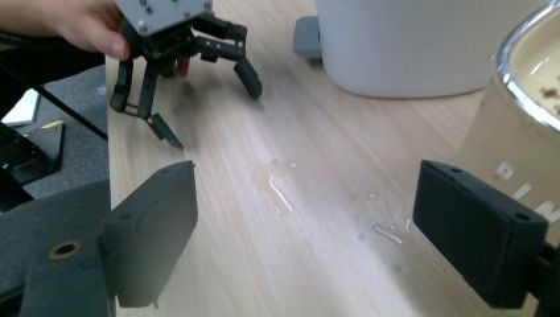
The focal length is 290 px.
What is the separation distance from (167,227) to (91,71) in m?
1.957

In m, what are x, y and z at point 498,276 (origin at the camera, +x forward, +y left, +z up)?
(0.067, -0.052, -0.028)

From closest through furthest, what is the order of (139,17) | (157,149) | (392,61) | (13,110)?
1. (139,17)
2. (392,61)
3. (157,149)
4. (13,110)

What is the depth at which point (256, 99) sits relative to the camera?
308 mm

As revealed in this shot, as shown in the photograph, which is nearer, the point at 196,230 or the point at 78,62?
the point at 196,230

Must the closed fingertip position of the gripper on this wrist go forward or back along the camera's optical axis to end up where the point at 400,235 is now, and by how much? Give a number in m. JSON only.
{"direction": "forward", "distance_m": 0.092}

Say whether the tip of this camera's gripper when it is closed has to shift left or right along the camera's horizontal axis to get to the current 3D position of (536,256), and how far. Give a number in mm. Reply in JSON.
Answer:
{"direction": "right", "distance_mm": 49}

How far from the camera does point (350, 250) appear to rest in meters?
0.204

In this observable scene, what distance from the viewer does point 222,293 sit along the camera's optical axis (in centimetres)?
20.0

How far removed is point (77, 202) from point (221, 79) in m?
0.224

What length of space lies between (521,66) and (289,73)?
0.227 m

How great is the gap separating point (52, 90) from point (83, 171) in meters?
0.729

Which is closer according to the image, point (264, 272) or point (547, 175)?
point (547, 175)

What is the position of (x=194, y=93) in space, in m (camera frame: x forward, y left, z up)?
(0.331, 0.098, 0.075)

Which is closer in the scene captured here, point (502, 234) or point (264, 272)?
point (502, 234)

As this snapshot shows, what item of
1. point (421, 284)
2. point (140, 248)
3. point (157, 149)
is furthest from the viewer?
point (157, 149)

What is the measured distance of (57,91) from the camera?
1.588m

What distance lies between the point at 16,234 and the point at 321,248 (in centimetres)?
33.9

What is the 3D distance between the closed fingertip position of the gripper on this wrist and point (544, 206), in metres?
0.097

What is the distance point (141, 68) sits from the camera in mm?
370

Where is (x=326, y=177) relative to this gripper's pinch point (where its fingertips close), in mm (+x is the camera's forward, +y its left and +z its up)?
(129, -31, -10)

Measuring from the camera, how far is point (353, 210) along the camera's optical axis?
22.1 cm

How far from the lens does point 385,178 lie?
0.232 meters

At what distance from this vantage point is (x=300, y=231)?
0.714 ft

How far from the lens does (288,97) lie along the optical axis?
0.304 meters

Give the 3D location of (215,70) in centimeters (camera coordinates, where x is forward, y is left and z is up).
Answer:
(35.1, 7.8, 10.7)

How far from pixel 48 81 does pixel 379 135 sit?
166.2cm
